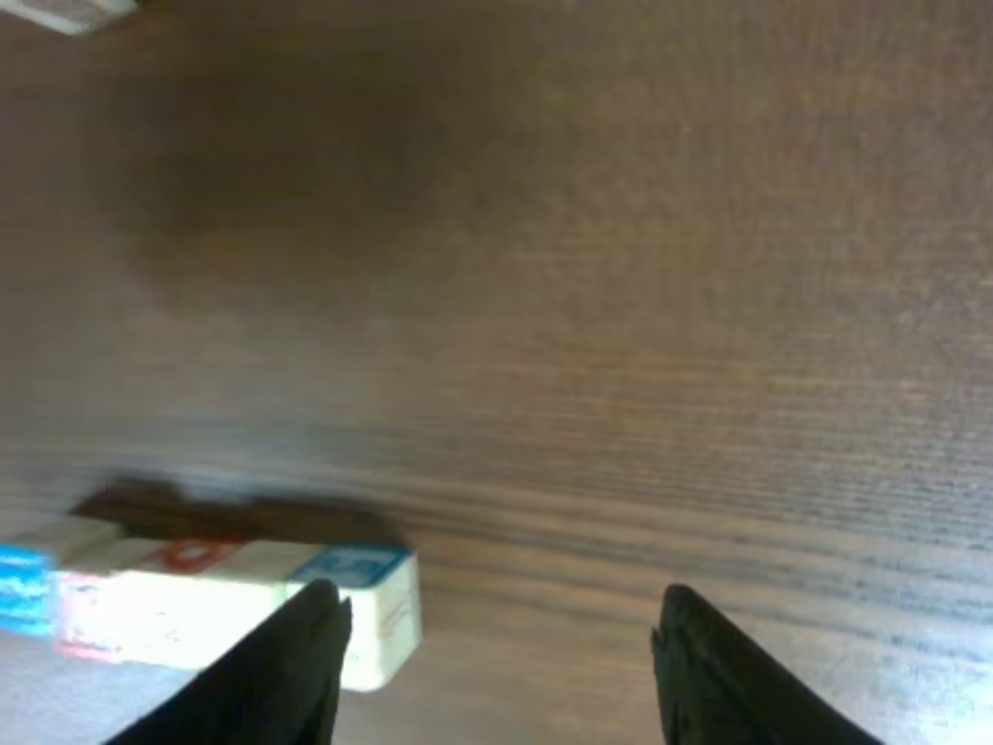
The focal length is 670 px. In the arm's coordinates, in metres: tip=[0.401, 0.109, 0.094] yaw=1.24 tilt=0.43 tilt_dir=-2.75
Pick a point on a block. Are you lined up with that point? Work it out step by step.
Block: pixel (21, 559)
Spot straight below the gripper: (602, 458)
Offset right in the image ~ -0.188 m
Offset up in the image ~ -0.042 m
Image right, in the arm's axes = (cos(yaw), sin(yaw)) = (cos(1.24), sin(1.24)) = (0.325, 0.946)
Image up, in the arm's axes = (-sin(yaw), cos(yaw)) = (-0.946, 0.325)
Move = offset right * image right + offset up * image up = -0.188 * (0.325, 0.946) + (-0.042) * (-0.946, 0.325) = (-0.021, -0.191) m
New position = tip + move = (0.401, 0.109) + (-0.021, -0.191) = (0.380, -0.082) m
Length of the move = sqrt((-0.021)**2 + (-0.191)**2) = 0.192 m
Lined up (within 0.02 m)? 0.192 >= 0.02, so no
